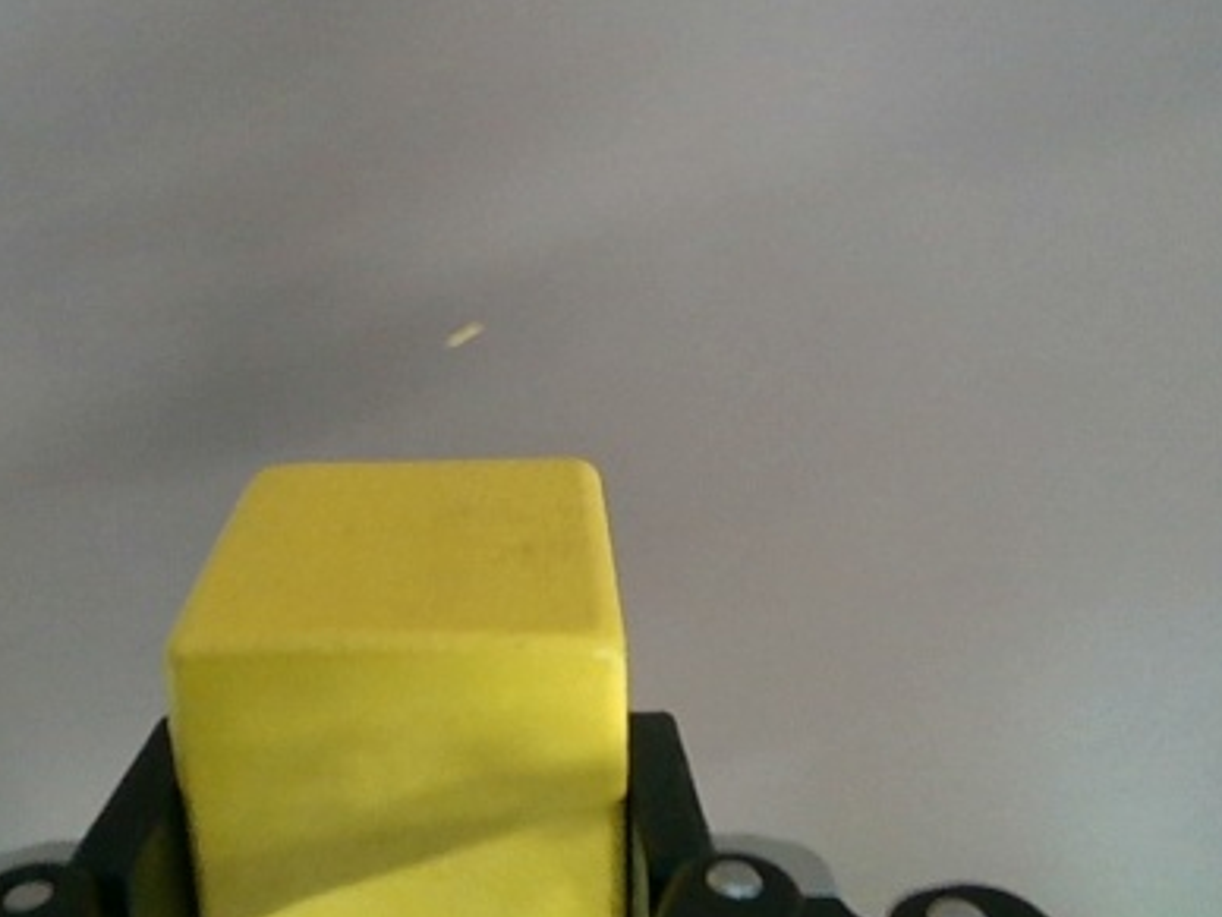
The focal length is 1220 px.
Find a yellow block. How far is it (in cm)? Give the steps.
Pixel: (401, 650)
Opposite edges: (176, 739), (626, 731)
Size in pixels = √((626 − 176)² + (739 − 731)²) = 450 px
Real size ≈ 4.8 cm
Depth = focal length × real size / size in pixels = 1220 × 4.8 / 450 = 13.0 cm
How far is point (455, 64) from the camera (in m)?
0.333
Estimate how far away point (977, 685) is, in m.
0.428
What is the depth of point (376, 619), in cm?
12.9
